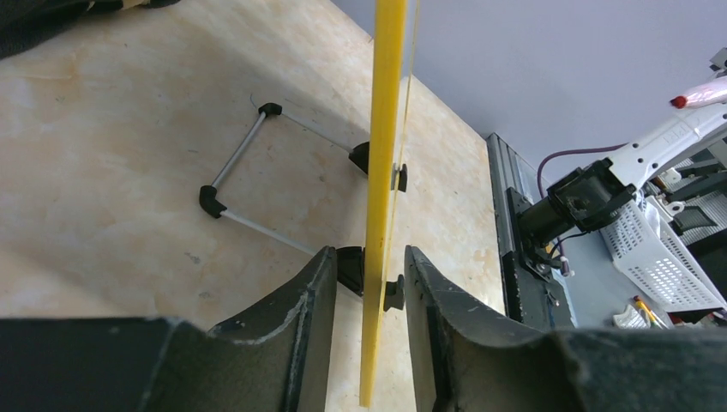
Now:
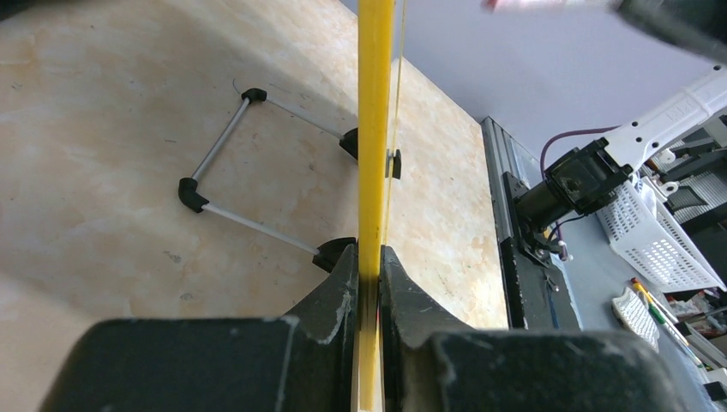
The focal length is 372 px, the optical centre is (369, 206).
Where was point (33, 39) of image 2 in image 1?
[75, 56]
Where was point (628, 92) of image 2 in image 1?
[632, 112]
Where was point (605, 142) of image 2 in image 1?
[609, 163]
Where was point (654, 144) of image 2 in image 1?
[654, 165]
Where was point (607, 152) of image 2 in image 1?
[612, 172]
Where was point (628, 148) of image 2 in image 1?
[631, 169]
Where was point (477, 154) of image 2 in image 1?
[481, 169]
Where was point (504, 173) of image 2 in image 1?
[508, 189]
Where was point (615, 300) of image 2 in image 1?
[617, 317]
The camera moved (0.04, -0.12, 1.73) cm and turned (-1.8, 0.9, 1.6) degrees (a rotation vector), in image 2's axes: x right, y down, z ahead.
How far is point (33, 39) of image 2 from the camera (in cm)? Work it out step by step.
In image 1: (75, 56)
Lens distortion: small
Corrected for the turn = (75, 56) rotated by (1.8, -0.9, -1.6) degrees = (57, 49)
Disparity in x = 57 - 33 = 24 px
Pixels from centre = 57 - 369 = -312 px
Depth = (focal length * move right - pixels from centre * move ahead) / disparity = (372 * 0.04 - (-312) * 1.73) / 24 = (14.88 - (-539.76)) / 24 = 554.64 / 24 = 23.1 cm
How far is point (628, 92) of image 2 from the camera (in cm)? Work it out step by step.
In image 1: (632, 112)
Lens distortion: small
Corrected for the turn = (632, 112) rotated by (1.8, -0.9, -1.6) degrees = (623, 93)
Disparity in x = 623 - 628 = -5 px, too small to triangulate
Estimated depth ~ 73.9 cm
